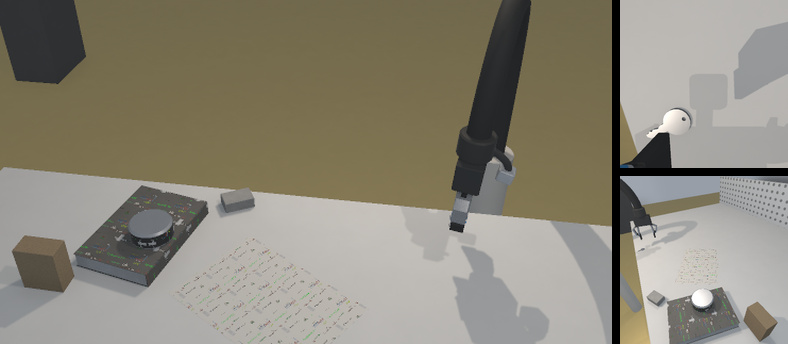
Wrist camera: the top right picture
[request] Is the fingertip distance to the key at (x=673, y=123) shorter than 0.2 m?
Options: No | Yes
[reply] Yes
